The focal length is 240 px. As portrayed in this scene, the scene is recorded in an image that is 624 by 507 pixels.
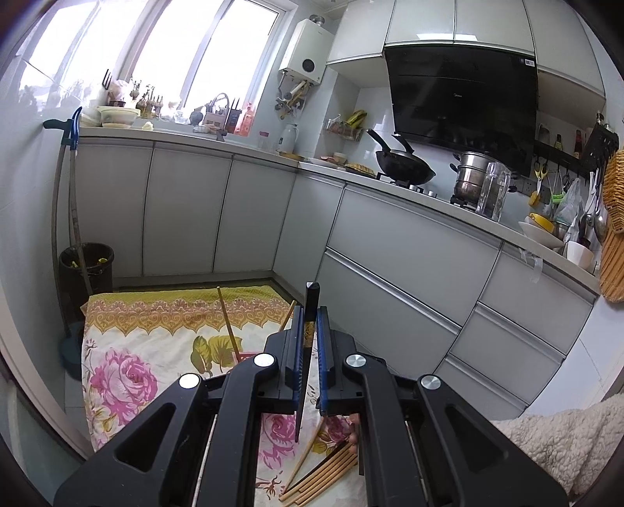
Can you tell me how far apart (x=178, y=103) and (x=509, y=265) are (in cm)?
197.8

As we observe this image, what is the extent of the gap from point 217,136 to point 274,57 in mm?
833

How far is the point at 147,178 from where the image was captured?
0.833m

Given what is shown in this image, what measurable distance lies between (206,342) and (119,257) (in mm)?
788

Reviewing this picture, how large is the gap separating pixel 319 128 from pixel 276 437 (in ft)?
5.770

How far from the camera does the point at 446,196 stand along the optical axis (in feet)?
3.959

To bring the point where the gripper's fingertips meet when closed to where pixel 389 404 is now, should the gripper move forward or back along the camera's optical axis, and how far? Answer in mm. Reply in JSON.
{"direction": "back", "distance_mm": 72}

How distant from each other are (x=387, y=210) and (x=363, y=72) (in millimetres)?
1170

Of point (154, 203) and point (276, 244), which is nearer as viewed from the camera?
point (154, 203)

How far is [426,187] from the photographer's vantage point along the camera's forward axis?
130.0cm

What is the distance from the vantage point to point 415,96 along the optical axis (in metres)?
1.079

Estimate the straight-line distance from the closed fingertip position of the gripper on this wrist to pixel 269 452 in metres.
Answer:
0.342

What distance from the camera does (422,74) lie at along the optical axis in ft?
3.096

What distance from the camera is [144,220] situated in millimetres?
902

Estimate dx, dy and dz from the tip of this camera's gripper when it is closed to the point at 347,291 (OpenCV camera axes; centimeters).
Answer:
(16.1, 13.4, 95.8)

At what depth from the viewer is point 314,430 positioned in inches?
14.21

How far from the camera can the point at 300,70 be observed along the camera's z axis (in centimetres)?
140.0

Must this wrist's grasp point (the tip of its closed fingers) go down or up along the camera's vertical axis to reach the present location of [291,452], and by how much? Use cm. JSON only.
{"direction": "down", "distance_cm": 29.9}

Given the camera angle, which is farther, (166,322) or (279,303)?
(279,303)

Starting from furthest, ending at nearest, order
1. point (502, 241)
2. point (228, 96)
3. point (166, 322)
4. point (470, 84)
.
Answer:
point (228, 96) → point (470, 84) → point (502, 241) → point (166, 322)

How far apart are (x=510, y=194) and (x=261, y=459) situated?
1.378 metres

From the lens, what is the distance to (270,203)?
4.338ft

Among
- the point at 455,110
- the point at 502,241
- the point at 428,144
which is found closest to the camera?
the point at 502,241

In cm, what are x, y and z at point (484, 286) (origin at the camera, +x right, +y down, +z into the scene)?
(56.9, 10.3, 64.1)

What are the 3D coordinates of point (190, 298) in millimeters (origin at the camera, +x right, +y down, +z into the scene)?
(-343, 122, 610)

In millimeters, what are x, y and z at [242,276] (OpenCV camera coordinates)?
(-423, 128, 1417)

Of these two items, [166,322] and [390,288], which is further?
[390,288]
